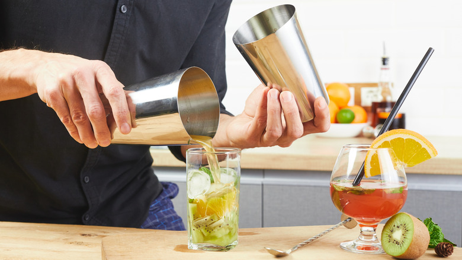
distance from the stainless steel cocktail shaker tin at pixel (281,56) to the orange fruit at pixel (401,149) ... 0.184 m
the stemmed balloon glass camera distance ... 0.889 m
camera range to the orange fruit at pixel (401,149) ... 0.901 m
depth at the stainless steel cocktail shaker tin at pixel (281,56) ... 0.911 m
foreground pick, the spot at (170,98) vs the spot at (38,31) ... The spot at (170,98)
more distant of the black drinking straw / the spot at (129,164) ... The spot at (129,164)
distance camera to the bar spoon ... 0.940 m
